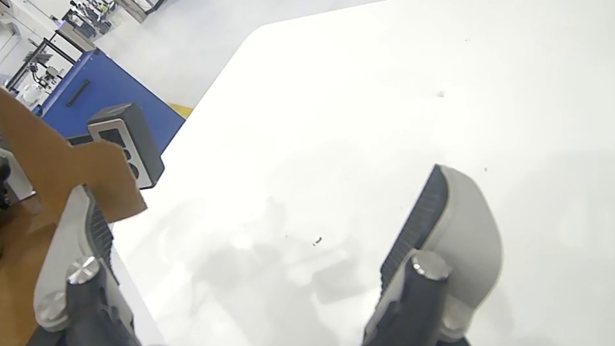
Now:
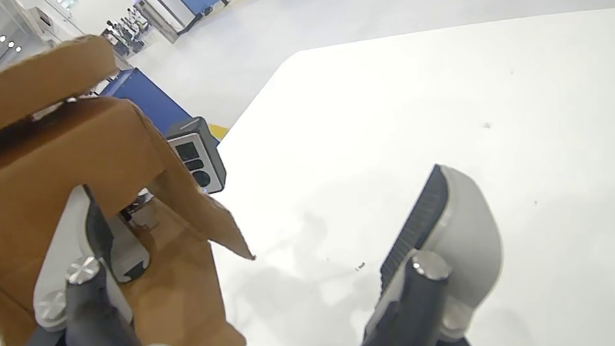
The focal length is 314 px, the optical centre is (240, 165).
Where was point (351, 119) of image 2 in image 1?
[312, 93]
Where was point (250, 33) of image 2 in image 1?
[220, 11]
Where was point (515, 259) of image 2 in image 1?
hidden
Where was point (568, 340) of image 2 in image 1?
[525, 312]
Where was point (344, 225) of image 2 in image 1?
[304, 202]
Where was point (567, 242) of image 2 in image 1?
[523, 211]
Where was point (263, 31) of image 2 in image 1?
[234, 8]
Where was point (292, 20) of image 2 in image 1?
out of view
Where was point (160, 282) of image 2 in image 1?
hidden
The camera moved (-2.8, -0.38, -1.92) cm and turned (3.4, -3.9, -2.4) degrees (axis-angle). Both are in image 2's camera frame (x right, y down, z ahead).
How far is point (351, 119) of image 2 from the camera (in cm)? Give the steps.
Same point in image 1: (312, 93)
Lens distortion: small
Without the rotation = (312, 93) rotated by (-3.4, 3.9, 2.4) degrees = (337, 115)
Parallax in x = 337 - 351 = -14 px
Pixels from centre = 337 - 240 = 97 px
Depth = (focal length · move right - pixels from centre · move ahead) / parallax = (314 · (-2.8) - 97 · (-1.92)) / (-14) = (-879.2 - (-186.24)) / (-14) = -692.96 / (-14) = 49.5 cm
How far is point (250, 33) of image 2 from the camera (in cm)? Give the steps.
Same point in image 1: (220, 11)
Lens distortion: small
Without the rotation = (220, 11) rotated by (-3.4, 3.9, 2.4) degrees = (248, 33)
Parallax in x = 248 - 250 = -2 px, too small to triangulate
Depth by eye ≈ 330.5 cm
